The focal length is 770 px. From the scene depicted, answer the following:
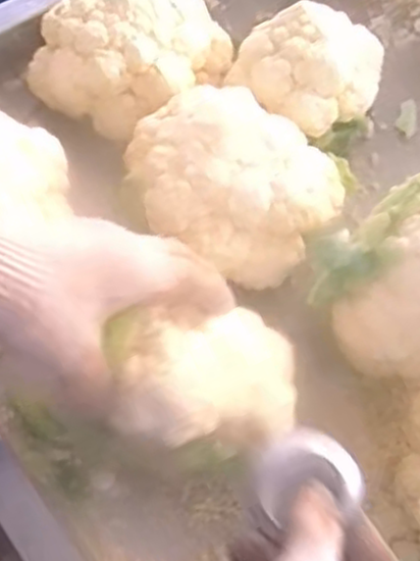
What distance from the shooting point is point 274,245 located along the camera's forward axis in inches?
21.80

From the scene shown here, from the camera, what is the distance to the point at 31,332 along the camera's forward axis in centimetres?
40.3

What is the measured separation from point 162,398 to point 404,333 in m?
0.17

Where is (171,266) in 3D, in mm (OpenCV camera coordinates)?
(-23, -8, 449)

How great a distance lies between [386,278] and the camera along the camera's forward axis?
501mm

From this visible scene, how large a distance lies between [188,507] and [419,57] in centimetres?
48.9

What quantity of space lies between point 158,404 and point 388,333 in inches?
6.75

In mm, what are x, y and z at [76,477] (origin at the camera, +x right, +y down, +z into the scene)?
(-96, 142, 550)

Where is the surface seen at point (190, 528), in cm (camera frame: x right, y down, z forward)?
(-1.5, 17.7, 55.1)

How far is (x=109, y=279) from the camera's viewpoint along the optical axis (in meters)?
0.42

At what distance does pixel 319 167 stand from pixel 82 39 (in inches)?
8.68

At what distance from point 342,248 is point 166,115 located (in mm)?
166

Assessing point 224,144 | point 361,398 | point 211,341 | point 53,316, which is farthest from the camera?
point 361,398

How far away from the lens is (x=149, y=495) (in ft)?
1.84

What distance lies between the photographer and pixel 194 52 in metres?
0.64

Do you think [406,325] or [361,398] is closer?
[406,325]

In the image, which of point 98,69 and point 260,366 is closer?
point 260,366

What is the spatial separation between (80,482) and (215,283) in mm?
192

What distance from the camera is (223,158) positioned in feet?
1.79

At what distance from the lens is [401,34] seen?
77.4 cm

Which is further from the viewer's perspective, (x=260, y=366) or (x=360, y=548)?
(x=260, y=366)

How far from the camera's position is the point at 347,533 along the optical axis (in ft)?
1.42

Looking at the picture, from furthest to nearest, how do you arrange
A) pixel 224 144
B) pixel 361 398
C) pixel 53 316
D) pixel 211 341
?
1. pixel 361 398
2. pixel 224 144
3. pixel 211 341
4. pixel 53 316
